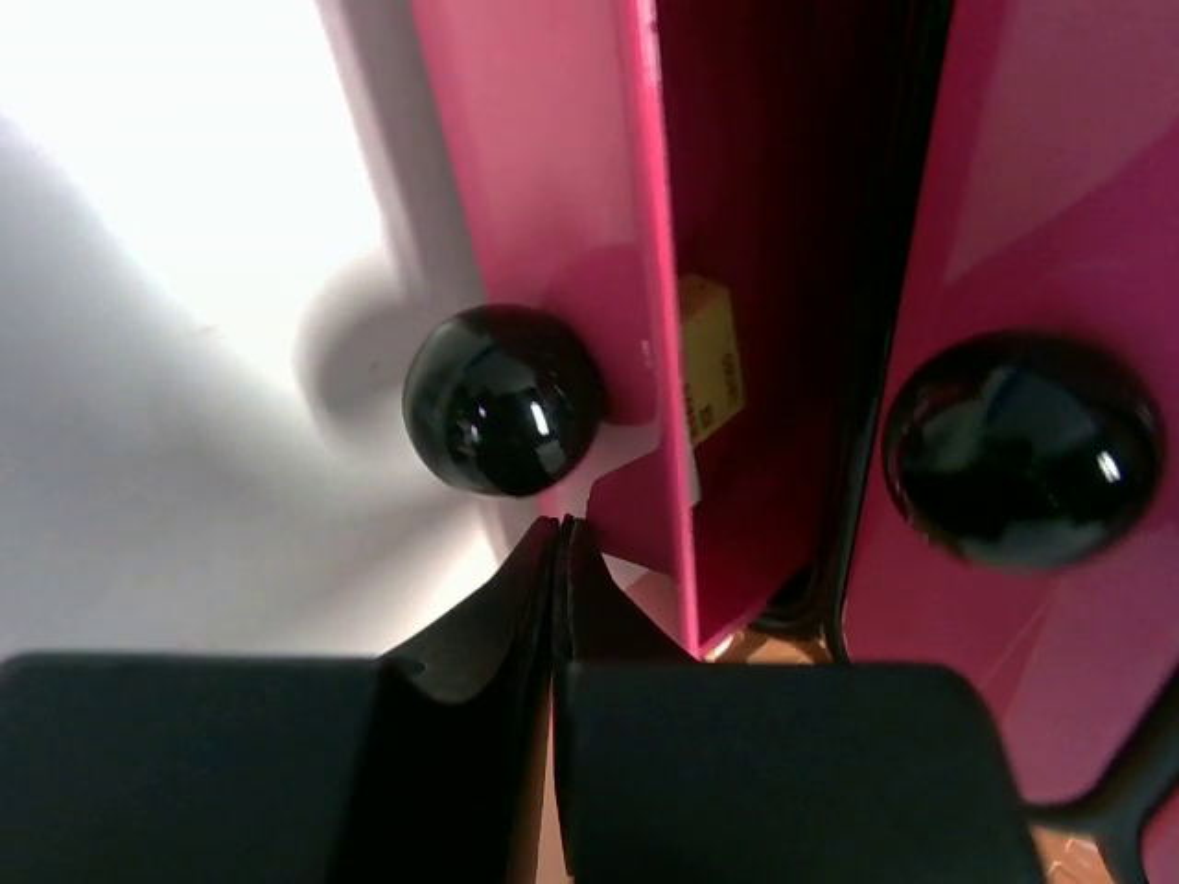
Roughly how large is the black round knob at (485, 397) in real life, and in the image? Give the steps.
Physical size ≈ 3.0 cm
Endpoints: (406, 382), (602, 421)
Size in the image = sqrt((602 - 406)^2 + (421 - 382)^2) = 200 px
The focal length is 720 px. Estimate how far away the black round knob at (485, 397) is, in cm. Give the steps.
Distance = focal length * physical size / size in the image = 720 * 3.0 / 200 = 10.8 cm
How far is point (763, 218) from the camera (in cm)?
15.1
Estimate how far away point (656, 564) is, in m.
0.126
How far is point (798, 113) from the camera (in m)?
0.142
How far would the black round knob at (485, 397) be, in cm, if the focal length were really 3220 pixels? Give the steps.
Distance = focal length * physical size / size in the image = 3220 * 3.0 / 200 = 48.3 cm
